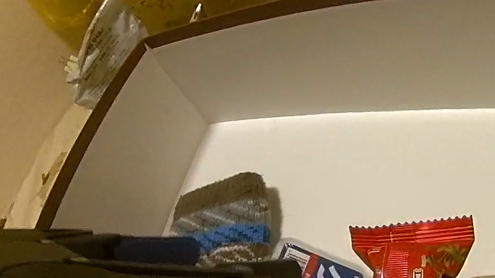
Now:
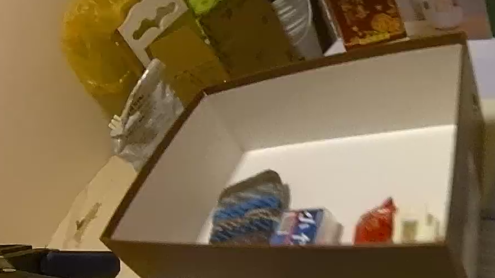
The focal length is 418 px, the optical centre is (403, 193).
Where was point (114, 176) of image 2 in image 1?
[80, 119]
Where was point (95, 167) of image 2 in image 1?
[60, 109]
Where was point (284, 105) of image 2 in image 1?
[268, 63]
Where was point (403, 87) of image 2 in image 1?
[476, 47]
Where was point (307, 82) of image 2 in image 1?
[307, 30]
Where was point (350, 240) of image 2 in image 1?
out of view
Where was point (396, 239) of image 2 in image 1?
out of view
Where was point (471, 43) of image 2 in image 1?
out of view
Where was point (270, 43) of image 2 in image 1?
out of view
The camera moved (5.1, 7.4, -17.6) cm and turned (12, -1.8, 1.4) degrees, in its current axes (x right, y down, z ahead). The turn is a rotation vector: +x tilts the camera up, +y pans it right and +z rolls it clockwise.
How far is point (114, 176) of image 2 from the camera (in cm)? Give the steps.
Same point in image 1: (80, 119)
Lens distortion: too large to triangulate
Depth ~ 129.4 cm
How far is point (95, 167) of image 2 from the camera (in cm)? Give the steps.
Same point in image 1: (60, 109)
Lens distortion: too large to triangulate
Depth ~ 134.7 cm
